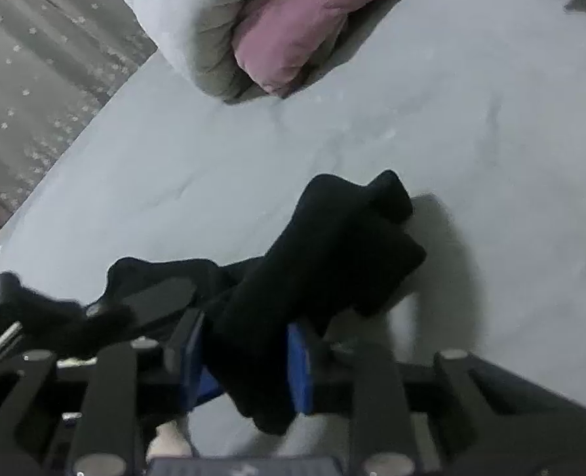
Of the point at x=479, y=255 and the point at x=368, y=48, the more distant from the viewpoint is the point at x=368, y=48.
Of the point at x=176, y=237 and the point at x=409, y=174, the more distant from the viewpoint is the point at x=176, y=237.
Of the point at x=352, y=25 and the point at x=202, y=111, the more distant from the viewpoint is the point at x=202, y=111.
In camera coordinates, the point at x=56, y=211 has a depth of 39 in.
